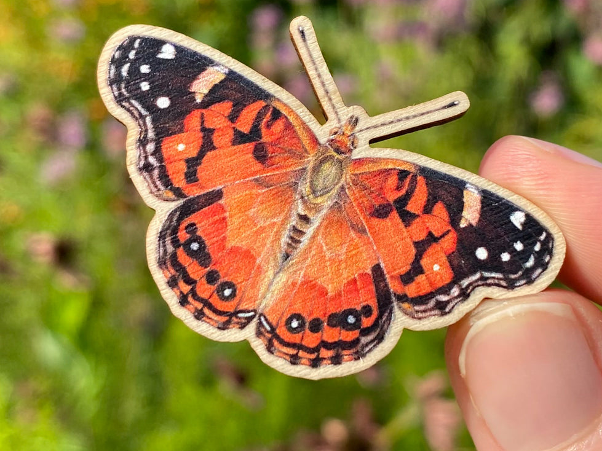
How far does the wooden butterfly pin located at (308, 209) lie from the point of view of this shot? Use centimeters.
8.7 centimeters
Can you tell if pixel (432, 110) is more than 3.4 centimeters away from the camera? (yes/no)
yes
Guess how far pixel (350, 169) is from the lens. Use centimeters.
8.8 centimeters
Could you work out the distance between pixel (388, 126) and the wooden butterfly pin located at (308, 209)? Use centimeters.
1.1 centimeters
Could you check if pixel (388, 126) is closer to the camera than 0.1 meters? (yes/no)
yes
